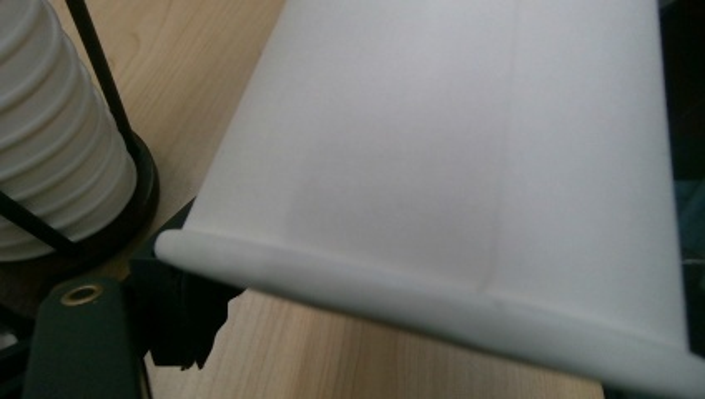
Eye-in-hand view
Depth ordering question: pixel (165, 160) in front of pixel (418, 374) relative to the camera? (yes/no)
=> No
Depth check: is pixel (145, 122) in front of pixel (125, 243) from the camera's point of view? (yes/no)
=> No
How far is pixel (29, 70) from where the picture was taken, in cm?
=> 12.0 centimeters
